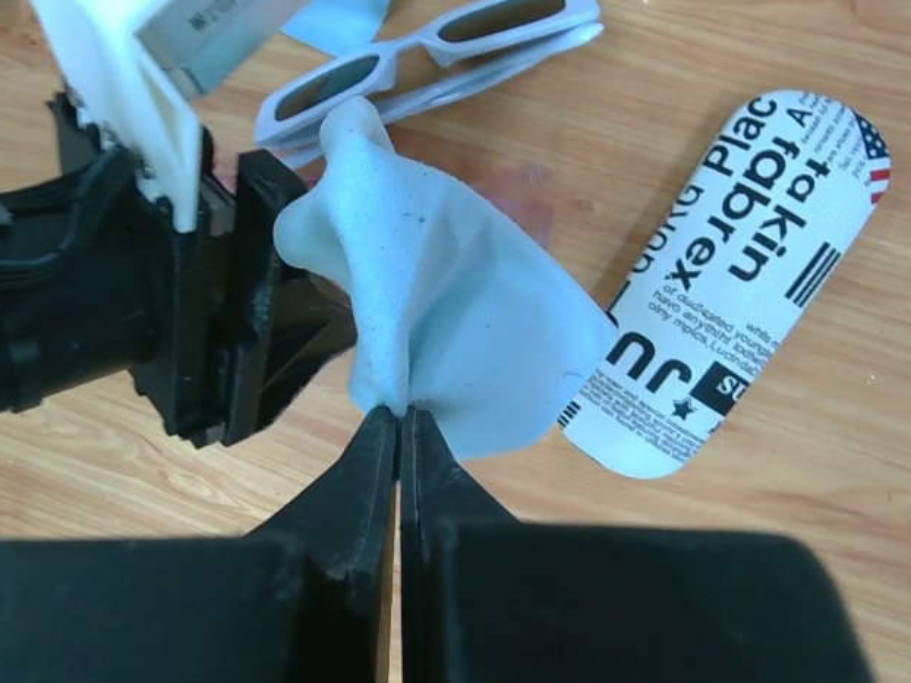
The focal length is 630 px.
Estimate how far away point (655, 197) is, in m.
0.265
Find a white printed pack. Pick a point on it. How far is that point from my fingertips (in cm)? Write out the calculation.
Where the fingertips would meet: at (371, 424), depth ≈ 14.9 cm
White printed pack: at (779, 197), depth ≈ 22.3 cm
Forward = object depth - fingertip depth = 22.3 - 14.9 = 7.4 cm
Right of the fingertips ≈ 14.3 cm
Down from the fingertips ≈ -7.2 cm
Distance = √(forward² + right² + down²) = √(7.4² + 14.3² + (-7.2)²) = 17.6 cm
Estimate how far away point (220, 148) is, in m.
0.296
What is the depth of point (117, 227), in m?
0.165
